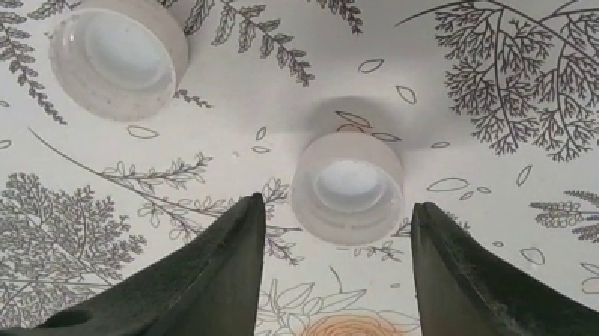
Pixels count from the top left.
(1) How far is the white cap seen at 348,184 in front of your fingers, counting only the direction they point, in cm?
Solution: 1.6 cm
